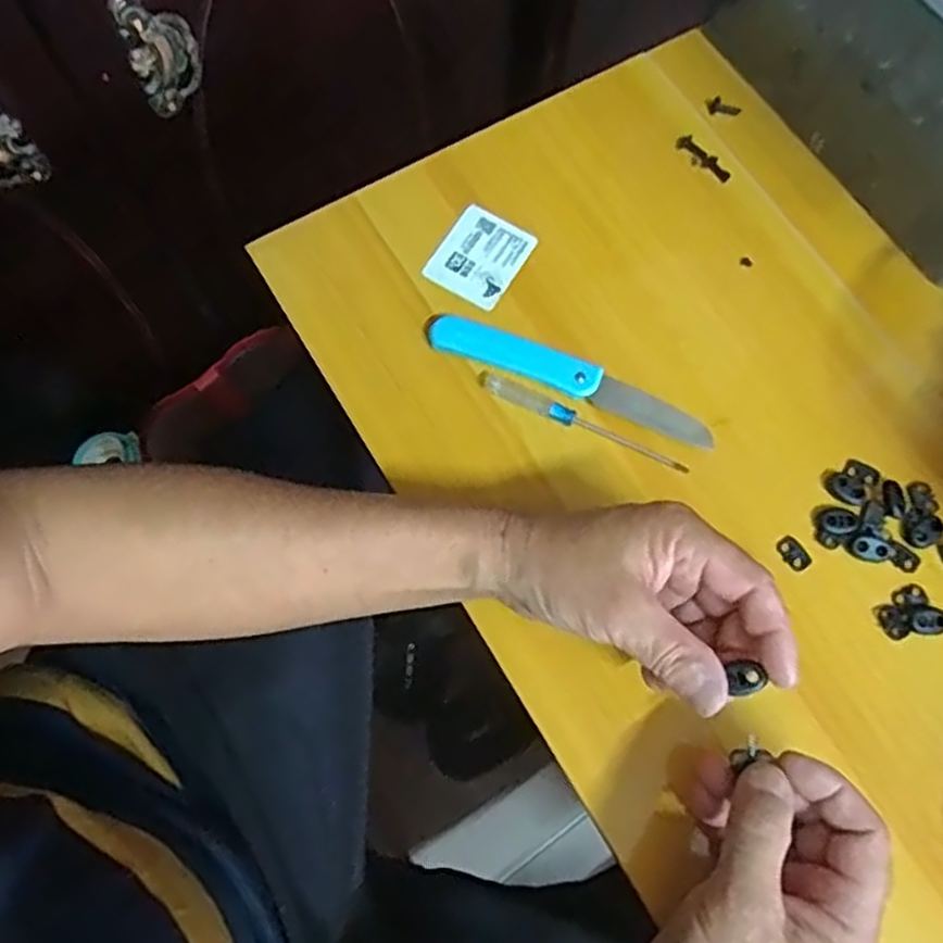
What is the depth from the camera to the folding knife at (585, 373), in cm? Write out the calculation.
Edges: (428, 324), (708, 429)
Real size across the line of sight ~ 16.9 cm
Apparent size = sqrt((708 - 428)**2 + (429 - 324)**2) = 299 px
Focal length ~ 800 px
Distance from the camera = focal length * real size / apparent size = 800 * 16.9 / 299 = 45.2 cm
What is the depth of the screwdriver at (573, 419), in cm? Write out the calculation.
Edges: (478, 376), (688, 470)
Real size across the line of sight ~ 12.9 cm
Apparent size = sqrt((688 - 478)**2 + (470 - 376)**2) = 230 px
Distance from the camera = focal length * real size / apparent size = 800 * 12.9 / 230 = 44.9 cm
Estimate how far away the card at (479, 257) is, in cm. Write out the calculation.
Edges: (504, 219), (453, 294)
Real size across the line of sight ~ 5.5 cm
Apparent size = sqrt((504 - 453)**2 + (294 - 219)**2) = 91 px
Distance from the camera = focal length * real size / apparent size = 800 * 5.5 / 91 = 48.4 cm
